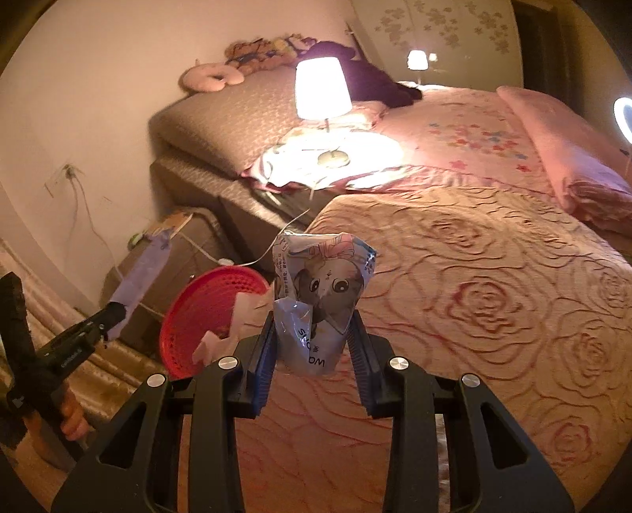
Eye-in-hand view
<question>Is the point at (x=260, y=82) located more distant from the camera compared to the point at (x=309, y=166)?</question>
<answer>yes</answer>
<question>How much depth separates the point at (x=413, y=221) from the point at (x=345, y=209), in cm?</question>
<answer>4.2 cm</answer>
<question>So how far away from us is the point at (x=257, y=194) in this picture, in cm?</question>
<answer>84.0 cm</answer>
